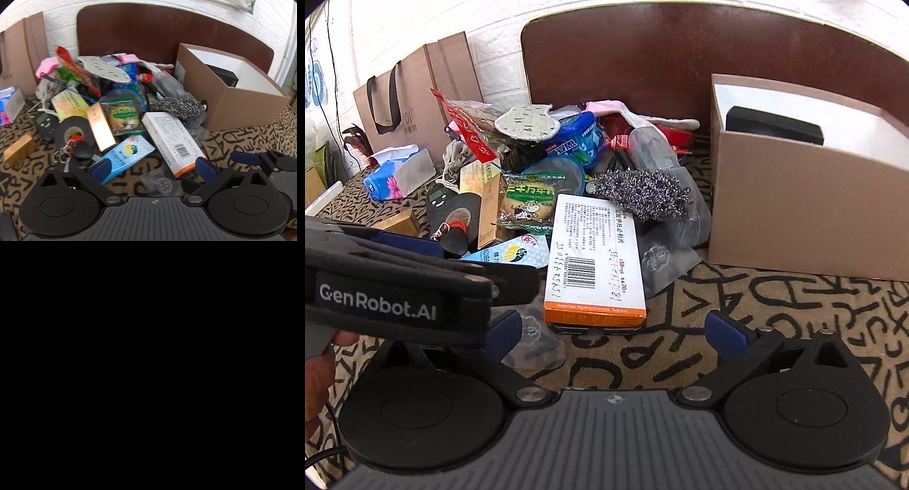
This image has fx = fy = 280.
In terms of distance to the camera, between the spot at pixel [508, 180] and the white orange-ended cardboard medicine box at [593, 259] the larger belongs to the spot at pixel [508, 180].
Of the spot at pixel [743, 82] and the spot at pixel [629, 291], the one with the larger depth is the spot at pixel [743, 82].
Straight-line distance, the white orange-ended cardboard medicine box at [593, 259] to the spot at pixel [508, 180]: 166 mm.
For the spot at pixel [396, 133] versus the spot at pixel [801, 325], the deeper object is the spot at pixel [396, 133].
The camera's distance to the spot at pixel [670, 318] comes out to 189 mm.
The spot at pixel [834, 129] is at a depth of 299 mm.
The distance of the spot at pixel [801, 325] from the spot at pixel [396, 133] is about 761 mm.
